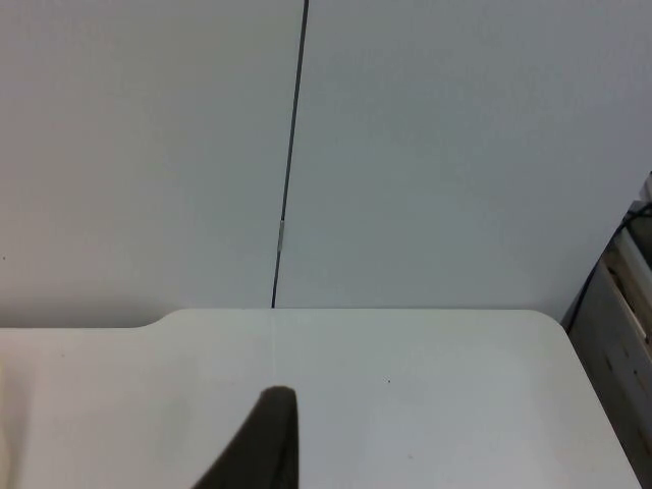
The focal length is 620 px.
(1) What is the distance between the camera and the point at column 335, row 447 in millimeters?
Solution: approximately 652 mm
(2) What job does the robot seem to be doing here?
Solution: No clear task visible
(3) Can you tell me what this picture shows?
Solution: A mostly bare white surface stands in front of pale grey panels with a dark gap between them, with a dark shape poking in at the bottom and a grey structure and a black cable at the right.
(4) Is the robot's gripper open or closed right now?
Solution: It's not possible to tell, because only one dark finger-like shape is in view.
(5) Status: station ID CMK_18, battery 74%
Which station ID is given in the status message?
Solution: The station ID is CMK_18.
